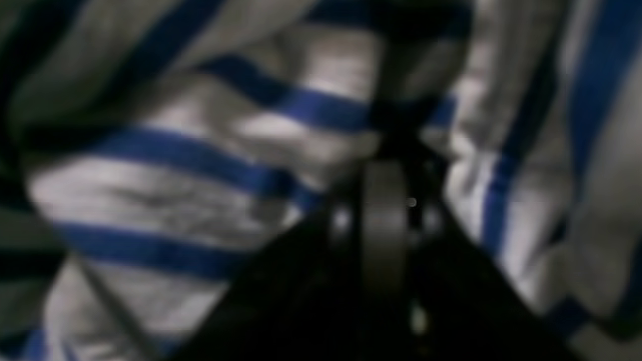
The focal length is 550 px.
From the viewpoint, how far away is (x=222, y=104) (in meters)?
0.15

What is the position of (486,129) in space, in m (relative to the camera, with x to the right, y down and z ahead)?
(0.041, -0.012, 0.133)

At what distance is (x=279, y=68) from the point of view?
0.15 metres

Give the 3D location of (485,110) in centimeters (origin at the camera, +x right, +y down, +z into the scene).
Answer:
(4.0, -1.7, 13.2)

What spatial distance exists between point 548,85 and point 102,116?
11.4 cm

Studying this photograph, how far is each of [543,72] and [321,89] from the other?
0.180 feet

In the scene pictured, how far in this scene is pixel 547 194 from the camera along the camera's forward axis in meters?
0.13

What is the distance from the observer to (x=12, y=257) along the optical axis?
0.523 ft

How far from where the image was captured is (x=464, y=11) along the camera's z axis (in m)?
0.14

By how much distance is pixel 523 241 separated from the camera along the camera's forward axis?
5.13 inches

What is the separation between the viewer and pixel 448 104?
13.9 centimetres

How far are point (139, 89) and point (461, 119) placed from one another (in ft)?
0.27

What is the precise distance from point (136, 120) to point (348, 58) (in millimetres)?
57

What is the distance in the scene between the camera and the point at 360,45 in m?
0.14

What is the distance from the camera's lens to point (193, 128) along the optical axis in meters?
0.15

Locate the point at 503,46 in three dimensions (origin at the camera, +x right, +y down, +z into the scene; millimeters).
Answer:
(44, -32, 130)
